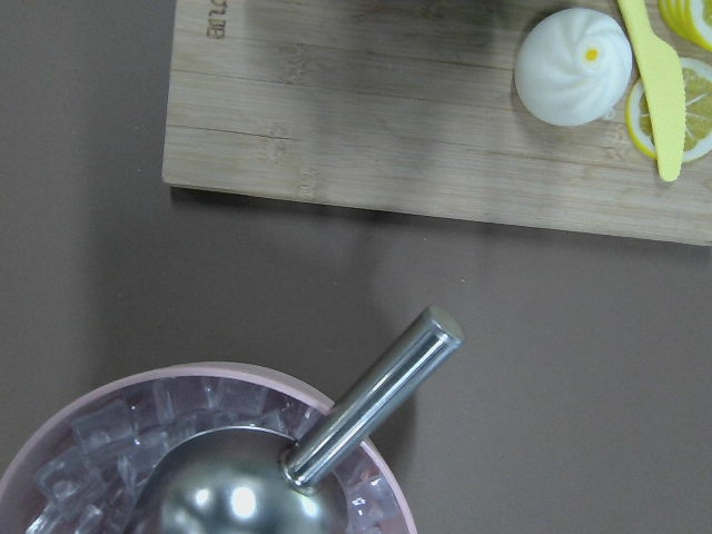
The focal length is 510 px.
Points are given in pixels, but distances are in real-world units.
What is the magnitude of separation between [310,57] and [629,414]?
291 mm

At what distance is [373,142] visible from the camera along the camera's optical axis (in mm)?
295

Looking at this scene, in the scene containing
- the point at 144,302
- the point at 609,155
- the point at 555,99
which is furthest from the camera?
the point at 144,302

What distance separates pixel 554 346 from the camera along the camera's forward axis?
0.320 meters

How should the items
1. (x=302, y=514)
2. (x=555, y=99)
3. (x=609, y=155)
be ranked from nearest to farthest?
(x=302, y=514) < (x=555, y=99) < (x=609, y=155)

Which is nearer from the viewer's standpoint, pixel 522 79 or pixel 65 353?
pixel 522 79

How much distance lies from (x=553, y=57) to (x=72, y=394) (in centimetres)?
34.4

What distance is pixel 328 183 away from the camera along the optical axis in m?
0.297

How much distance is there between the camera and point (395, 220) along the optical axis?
1.027 feet

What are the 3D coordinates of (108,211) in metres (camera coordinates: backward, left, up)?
(-0.313, 0.152, 0.033)

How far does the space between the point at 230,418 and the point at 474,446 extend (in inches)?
6.47

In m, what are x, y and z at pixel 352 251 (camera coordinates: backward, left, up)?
(-0.315, 0.003, 0.008)

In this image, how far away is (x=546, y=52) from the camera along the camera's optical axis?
0.868 ft

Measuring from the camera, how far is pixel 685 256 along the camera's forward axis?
31.4 centimetres

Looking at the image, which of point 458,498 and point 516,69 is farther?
point 458,498

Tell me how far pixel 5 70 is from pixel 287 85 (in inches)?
6.76

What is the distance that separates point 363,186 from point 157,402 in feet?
0.515

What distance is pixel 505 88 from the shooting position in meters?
0.292

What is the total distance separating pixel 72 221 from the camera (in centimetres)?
31.4

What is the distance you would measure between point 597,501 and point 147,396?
0.282 metres

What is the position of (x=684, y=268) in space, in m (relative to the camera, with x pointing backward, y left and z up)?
(-0.314, -0.200, -0.002)

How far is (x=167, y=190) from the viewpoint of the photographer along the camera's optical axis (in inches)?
12.29

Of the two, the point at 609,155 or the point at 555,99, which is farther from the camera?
the point at 609,155
